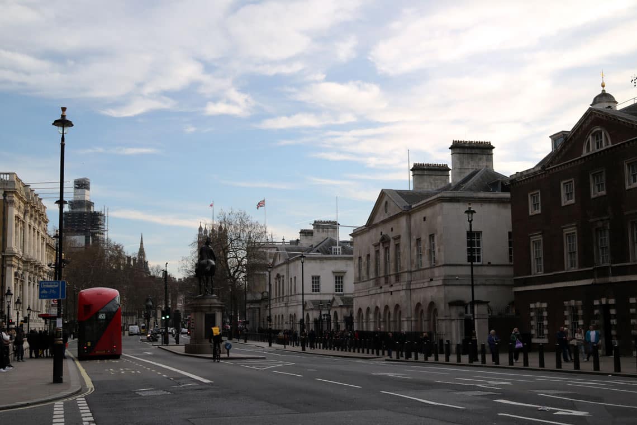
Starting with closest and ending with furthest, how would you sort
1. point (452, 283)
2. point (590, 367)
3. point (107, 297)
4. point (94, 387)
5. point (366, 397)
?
1. point (366, 397)
2. point (94, 387)
3. point (590, 367)
4. point (107, 297)
5. point (452, 283)

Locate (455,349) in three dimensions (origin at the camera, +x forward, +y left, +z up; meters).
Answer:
(46.00, -8.33, -8.37)

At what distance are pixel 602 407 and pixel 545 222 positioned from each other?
30.1 meters

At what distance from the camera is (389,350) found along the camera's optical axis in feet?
136

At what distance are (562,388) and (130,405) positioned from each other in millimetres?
9963

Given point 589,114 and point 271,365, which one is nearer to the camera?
point 271,365

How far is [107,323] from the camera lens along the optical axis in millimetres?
37906

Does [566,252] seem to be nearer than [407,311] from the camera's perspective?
Yes

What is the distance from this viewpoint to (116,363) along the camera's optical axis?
35.3 m

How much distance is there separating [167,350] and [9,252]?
26.8m

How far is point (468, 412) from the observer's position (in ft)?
43.2

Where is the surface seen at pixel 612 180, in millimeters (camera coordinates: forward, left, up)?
(37000, -14406, 1576)

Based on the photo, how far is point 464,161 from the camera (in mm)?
56594

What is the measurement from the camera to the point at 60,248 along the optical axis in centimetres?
2619

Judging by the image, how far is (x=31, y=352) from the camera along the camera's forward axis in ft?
147

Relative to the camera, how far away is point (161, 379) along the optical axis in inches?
900

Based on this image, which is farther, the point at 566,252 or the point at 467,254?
the point at 467,254

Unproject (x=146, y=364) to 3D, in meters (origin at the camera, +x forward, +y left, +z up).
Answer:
(33.44, 7.62, -6.73)

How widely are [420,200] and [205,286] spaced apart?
844 inches

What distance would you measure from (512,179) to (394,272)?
614 inches

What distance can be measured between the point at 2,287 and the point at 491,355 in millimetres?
50458

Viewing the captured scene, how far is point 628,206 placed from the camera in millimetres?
35938

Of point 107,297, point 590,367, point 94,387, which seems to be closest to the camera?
point 94,387
